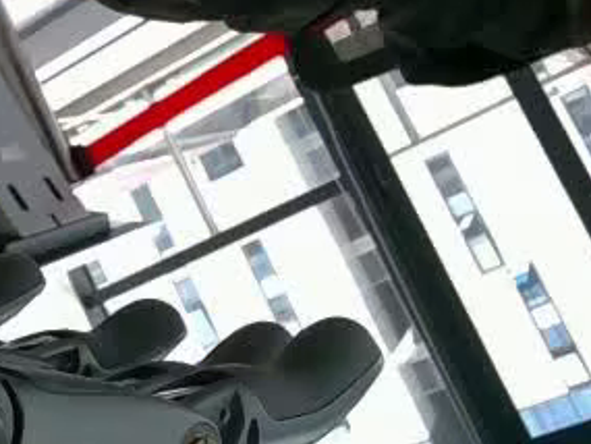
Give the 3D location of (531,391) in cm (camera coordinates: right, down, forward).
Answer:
(85.0, 61.4, 360.6)

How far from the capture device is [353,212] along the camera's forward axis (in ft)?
12.26

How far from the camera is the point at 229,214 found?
3896 millimetres

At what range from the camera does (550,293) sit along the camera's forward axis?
356.1cm

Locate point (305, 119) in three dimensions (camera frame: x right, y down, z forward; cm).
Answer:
(3.2, -43.3, 377.8)

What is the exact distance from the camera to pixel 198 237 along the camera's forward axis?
3.94m

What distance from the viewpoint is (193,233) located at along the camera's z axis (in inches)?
155.01

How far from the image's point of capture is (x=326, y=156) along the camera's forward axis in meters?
3.77

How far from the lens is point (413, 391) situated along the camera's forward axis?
12.410 feet

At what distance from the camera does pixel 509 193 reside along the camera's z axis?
11.719 ft

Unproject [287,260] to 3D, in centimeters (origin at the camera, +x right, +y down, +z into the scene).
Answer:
(-5.0, 15.4, 383.2)

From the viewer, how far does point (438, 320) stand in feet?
11.81

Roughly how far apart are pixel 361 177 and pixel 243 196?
55.7 cm
